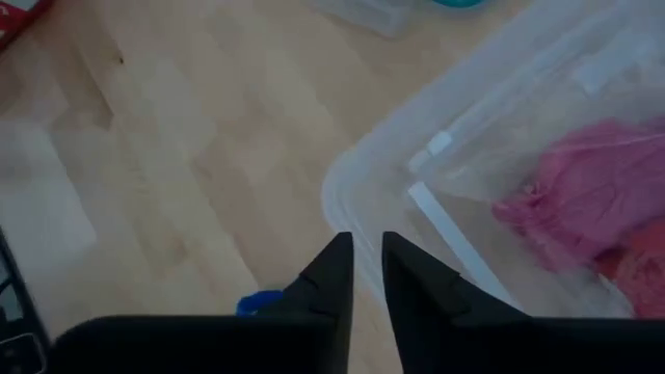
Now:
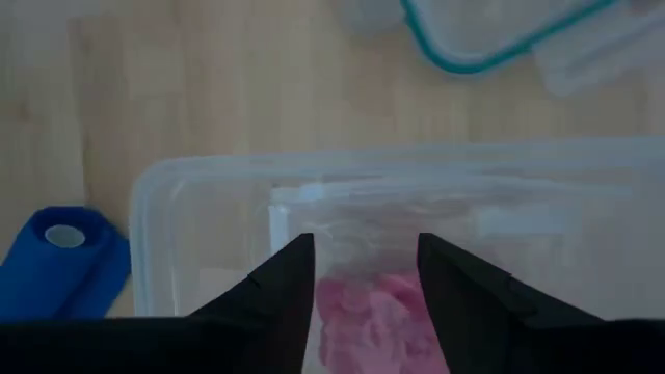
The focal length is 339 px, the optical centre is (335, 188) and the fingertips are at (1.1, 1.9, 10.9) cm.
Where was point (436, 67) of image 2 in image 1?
[463, 8]
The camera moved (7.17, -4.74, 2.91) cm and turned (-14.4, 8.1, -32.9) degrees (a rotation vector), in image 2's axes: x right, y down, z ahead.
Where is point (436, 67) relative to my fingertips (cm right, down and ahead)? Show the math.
Match in image 1: (463, 8)
Lens distortion: small
Without the rotation = (463, 8) rotated by (14.4, -8.1, 32.9) degrees = (533, 3)
Disparity in x = 533 - 436 = 97 px
Pixels from centre = 533 - 335 = 198 px
Depth = (focal length * move right - pixels from centre * move ahead) / disparity = (339 * 7.17 - 198 * 2.91) / 97 = (2430.63 - 576.18) / 97 = 1854.45 / 97 = 19.1 cm
Right of the camera = (x - centre x) * depth / focal length = (436 - 335) * 19.1 / 339 = 5.7 cm
Down from the camera = (y - centre y) * depth / focal length = (67 - 188) * 19.1 / 339 = -6.8 cm
Offset = (right, down, depth) - fingertips = (5.7, -6.8, 19.1) - (1.1, 1.9, 10.9) = (4.6, -8.7, 8.2) cm
Between the fingers? no
